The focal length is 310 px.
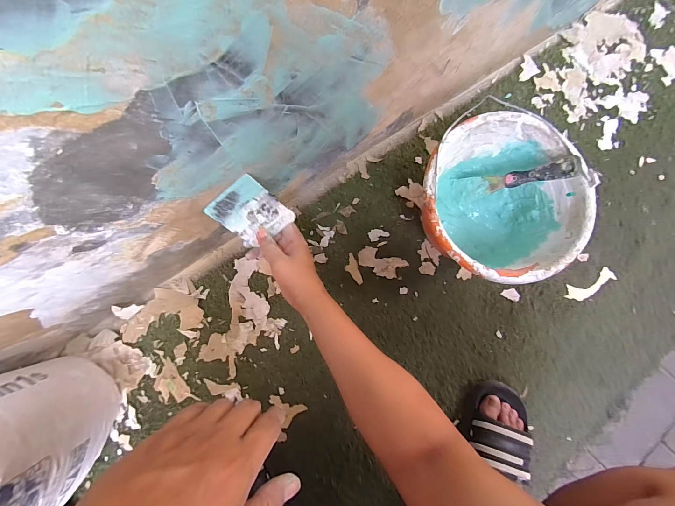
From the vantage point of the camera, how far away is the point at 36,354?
0.525 meters

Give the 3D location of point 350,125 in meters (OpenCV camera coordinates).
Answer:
(0.019, -0.186, 0.459)

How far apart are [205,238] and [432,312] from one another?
41.5 cm

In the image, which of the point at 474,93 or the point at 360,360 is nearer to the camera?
the point at 360,360

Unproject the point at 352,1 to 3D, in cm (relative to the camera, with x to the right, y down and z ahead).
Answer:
(1.2, -20.4, 25.5)

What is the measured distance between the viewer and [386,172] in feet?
1.936

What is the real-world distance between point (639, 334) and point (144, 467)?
2.618 ft

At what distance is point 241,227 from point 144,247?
125 mm

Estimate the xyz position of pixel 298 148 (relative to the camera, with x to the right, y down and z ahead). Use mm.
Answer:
(-52, -140, 420)

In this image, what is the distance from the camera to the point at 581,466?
578mm

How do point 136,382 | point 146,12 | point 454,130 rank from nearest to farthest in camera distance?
1. point 146,12
2. point 454,130
3. point 136,382

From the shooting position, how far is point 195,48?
20.9cm

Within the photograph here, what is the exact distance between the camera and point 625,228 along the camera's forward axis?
23.93 inches

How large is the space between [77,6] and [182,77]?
72 millimetres

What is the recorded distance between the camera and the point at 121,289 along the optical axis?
49.3cm

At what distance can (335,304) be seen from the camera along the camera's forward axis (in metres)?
0.426

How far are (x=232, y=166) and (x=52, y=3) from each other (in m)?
0.220

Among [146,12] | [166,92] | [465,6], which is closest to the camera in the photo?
[146,12]

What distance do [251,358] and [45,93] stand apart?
0.473 meters

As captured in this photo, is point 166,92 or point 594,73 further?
point 594,73

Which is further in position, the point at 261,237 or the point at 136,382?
the point at 136,382

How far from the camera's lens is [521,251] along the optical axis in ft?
1.684

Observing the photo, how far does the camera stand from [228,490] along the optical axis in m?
0.187
